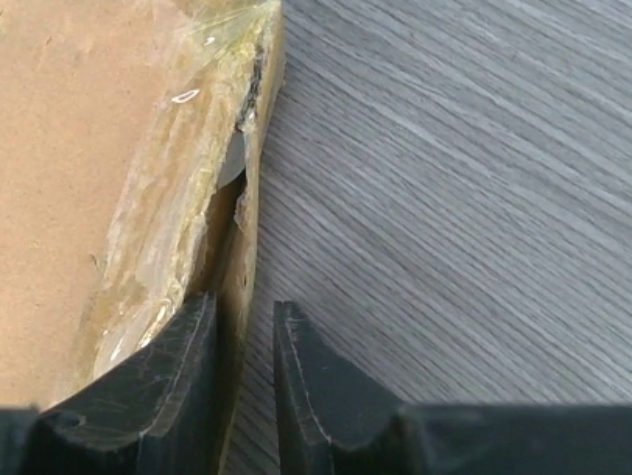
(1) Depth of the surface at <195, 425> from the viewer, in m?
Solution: 0.104
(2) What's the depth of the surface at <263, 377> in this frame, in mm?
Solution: 156
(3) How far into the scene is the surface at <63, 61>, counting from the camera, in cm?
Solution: 15.1
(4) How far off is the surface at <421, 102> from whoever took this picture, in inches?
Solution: 7.0
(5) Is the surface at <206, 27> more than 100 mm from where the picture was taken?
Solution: yes
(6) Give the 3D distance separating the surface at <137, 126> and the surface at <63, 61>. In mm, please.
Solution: 30
